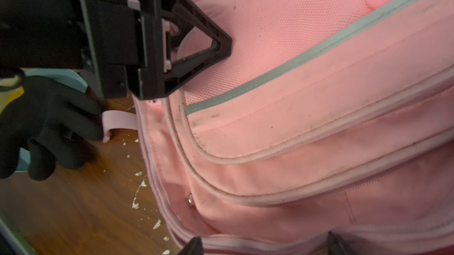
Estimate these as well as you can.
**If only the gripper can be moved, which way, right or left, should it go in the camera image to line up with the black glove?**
left

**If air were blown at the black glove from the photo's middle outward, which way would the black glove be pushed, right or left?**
left

